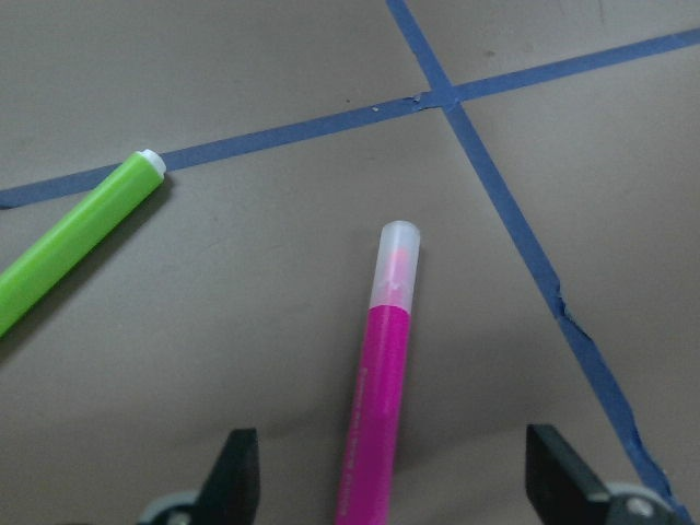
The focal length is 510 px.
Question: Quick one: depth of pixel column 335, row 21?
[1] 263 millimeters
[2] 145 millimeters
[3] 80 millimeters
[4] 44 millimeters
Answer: 1

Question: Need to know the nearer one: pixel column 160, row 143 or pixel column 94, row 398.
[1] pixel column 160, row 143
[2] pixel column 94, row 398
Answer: 2

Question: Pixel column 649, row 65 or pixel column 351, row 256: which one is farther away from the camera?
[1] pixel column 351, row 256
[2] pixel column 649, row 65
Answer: 2

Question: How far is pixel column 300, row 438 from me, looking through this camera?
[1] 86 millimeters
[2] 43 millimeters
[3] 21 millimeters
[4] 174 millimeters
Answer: 4

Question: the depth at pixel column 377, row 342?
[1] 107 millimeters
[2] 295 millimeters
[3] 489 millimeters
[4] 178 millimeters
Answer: 4

